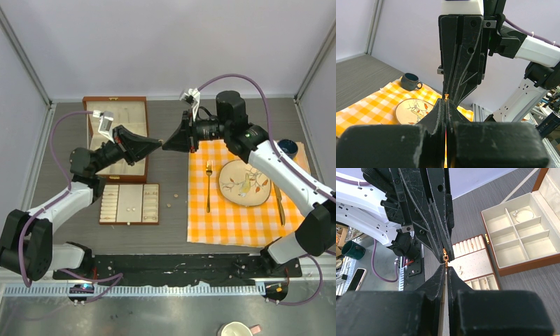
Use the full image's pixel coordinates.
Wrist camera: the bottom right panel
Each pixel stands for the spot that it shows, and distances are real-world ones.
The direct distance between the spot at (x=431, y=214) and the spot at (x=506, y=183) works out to fifty-six centimetres.
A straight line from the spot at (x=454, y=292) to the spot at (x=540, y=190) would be forty-nine centimetres long.
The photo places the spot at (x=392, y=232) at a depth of forty-seven centimetres.
